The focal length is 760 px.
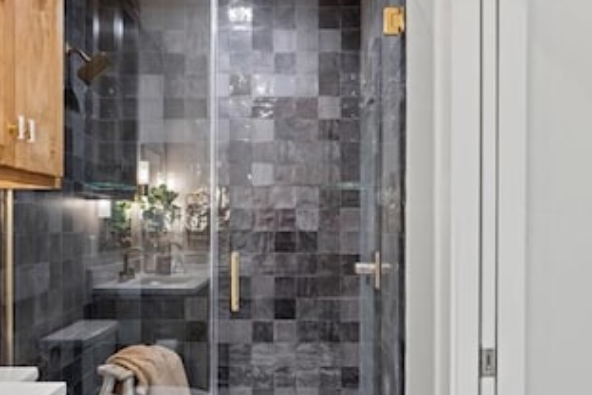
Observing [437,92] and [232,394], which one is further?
[232,394]

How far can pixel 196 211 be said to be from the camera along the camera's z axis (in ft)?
10.8

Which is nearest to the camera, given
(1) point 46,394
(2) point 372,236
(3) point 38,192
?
(1) point 46,394

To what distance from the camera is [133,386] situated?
307 centimetres

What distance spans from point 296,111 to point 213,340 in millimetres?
1121

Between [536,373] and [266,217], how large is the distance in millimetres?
1851

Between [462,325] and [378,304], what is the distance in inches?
53.9

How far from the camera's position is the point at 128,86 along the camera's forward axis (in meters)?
3.23

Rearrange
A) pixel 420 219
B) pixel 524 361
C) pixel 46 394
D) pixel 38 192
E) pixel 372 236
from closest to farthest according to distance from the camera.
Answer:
pixel 46 394
pixel 524 361
pixel 420 219
pixel 38 192
pixel 372 236

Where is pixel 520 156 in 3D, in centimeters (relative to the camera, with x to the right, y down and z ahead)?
(54, -10, 184)

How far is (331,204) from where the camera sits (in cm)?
353

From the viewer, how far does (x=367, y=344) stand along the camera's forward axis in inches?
134

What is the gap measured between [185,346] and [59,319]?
0.57 metres

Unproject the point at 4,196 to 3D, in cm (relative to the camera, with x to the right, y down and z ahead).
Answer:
(-95, 0, 246)

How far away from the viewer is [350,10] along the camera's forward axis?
3598 millimetres

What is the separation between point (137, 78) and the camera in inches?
127

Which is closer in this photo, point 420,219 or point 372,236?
point 420,219

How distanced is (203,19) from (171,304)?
1242mm

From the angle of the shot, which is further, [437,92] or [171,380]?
[171,380]

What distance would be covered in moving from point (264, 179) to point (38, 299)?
3.86 ft

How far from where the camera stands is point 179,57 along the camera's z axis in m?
3.28

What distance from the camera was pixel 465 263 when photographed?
1834 millimetres

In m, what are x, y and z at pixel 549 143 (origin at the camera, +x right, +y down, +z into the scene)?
(0.61, -0.13, 1.82)
